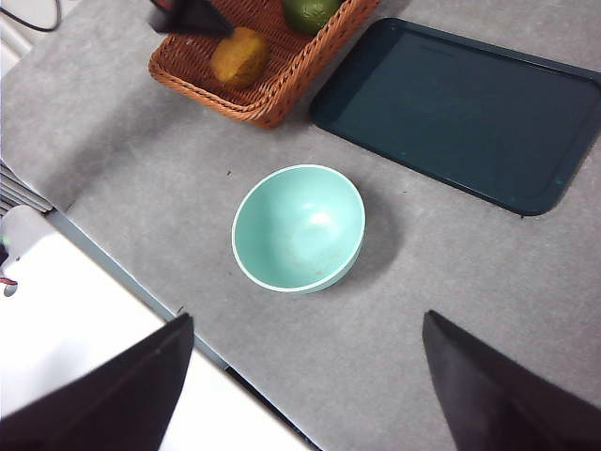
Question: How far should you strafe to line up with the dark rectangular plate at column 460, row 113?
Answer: right: 0.152 m

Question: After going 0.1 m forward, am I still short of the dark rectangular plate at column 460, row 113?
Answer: yes

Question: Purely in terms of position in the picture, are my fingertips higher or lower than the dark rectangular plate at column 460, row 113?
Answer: lower

